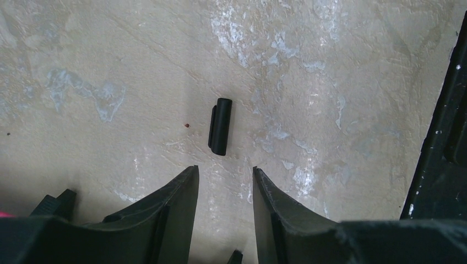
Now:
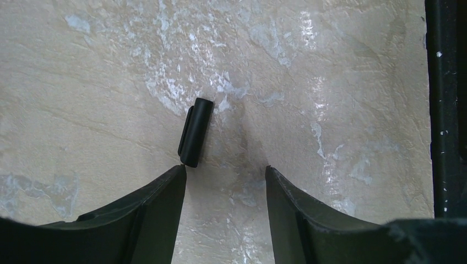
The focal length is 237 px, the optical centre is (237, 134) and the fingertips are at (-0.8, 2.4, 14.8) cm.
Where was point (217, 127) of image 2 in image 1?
[261, 77]
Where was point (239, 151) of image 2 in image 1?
[273, 103]
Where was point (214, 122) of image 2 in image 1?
[259, 72]
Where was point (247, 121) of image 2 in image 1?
[288, 79]
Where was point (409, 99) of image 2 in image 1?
[421, 98]
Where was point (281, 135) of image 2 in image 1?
[312, 98]
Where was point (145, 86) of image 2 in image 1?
[210, 23]
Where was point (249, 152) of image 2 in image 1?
[281, 105]
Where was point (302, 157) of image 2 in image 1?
[322, 122]
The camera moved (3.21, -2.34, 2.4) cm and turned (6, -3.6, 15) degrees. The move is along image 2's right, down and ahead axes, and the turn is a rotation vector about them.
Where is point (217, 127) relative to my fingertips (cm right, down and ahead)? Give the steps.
Match in image 1: (261, 77)
Lens distortion: small
With the camera's turn undone = (261, 77) rotated by (-6, 3.6, -15) degrees = (263, 96)
Parallax in x = 263 - 217 = 46 px
Pixels from centre = 263 - 237 = 26 px
Depth = (focal length * move right - pixels from centre * move ahead) / parallax = (237 * 3.21 - 26 * 2.4) / 46 = (760.77 - 62.4) / 46 = 698.37 / 46 = 15.2 cm
Right of the camera = (x - centre x) * depth / focal length = (217 - 237) * 15.2 / 237 = -1.3 cm
Down from the camera = (y - centre y) * depth / focal length = (127 - 134) * 15.2 / 237 = -0.4 cm
From the fingertips = (right, down, depth) - fingertips = (-1.3, -0.4, 15.2) - (-0.8, 2.4, 14.8) = (-0.5, -2.8, 0.4) cm
Between the fingers? no
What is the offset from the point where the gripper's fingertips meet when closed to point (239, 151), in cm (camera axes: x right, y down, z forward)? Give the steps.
Match in image 1: (273, 103)
Lens distortion: small
With the camera's turn undone = (273, 103) rotated by (-6, 3.6, -15) degrees = (282, 117)
Parallax in x = 282 - 239 = 43 px
Pixels from centre = 282 - 237 = 45 px
Depth = (focal length * move right - pixels from centre * move ahead) / parallax = (237 * 3.21 - 45 * 2.4) / 43 = (760.77 - 108) / 43 = 652.77 / 43 = 15.2 cm
Right of the camera = (x - centre x) * depth / focal length = (239 - 237) * 15.2 / 237 = 0.1 cm
Down from the camera = (y - centre y) * depth / focal length = (151 - 134) * 15.2 / 237 = 1.1 cm
From the fingertips = (right, down, depth) - fingertips = (0.1, 1.1, 15.2) - (-0.8, 2.4, 14.8) = (0.9, -1.3, 0.4) cm
Between the fingers? maybe
